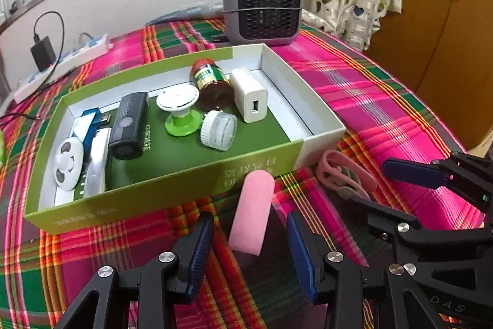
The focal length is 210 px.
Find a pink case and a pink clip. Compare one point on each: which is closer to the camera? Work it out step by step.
Pink case: at (248, 232), depth ≈ 10.9 cm
Pink clip: at (332, 162), depth ≈ 14.8 cm
Compare the depths: 10.9 < 14.8
Answer: pink case
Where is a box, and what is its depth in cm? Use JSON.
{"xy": [311, 127], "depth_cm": 17.6}
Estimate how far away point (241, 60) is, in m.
0.222
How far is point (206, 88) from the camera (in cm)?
16.7
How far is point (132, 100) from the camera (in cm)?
16.5
